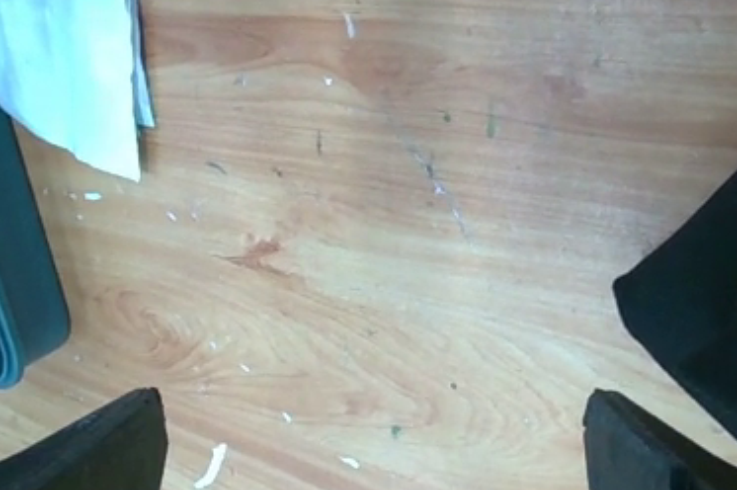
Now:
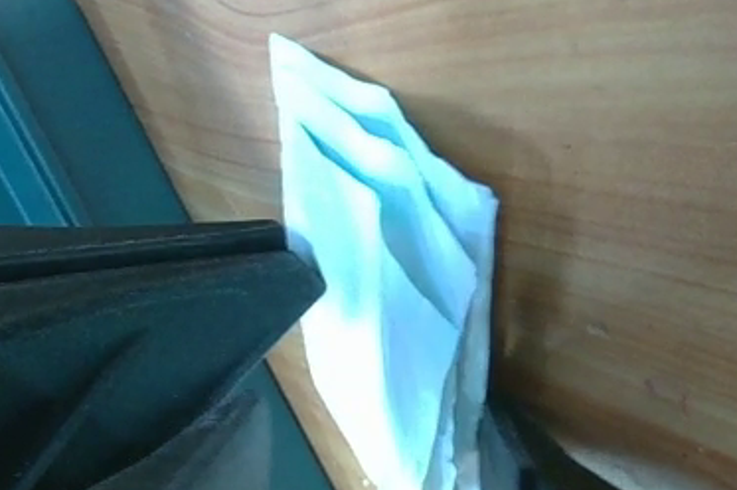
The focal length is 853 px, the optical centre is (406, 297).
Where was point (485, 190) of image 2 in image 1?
out of view
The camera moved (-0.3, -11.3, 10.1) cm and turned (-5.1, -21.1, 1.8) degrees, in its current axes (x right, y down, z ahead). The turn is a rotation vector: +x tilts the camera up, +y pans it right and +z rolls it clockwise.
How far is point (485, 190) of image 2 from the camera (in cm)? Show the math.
Same point in image 1: out of view, so can't triangulate
Estimated depth ≈ 12.1 cm
